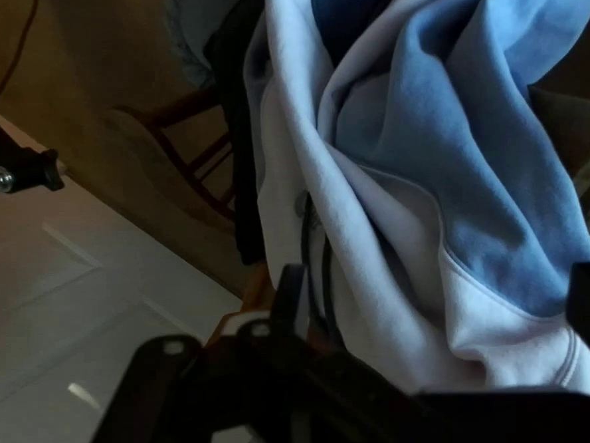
[INFO] farther object (the spot at pixel (107, 149) | the spot at pixel (95, 312)): spot at pixel (107, 149)
[INFO] the spot at pixel (40, 63) z-depth (m): 1.65
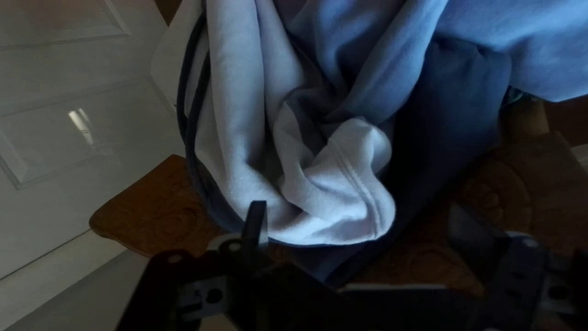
[INFO] farther object (the spot at pixel (328, 150) | the spot at pixel (293, 45)): spot at pixel (293, 45)
[INFO] the spot at pixel (528, 239) z-depth (m): 0.12
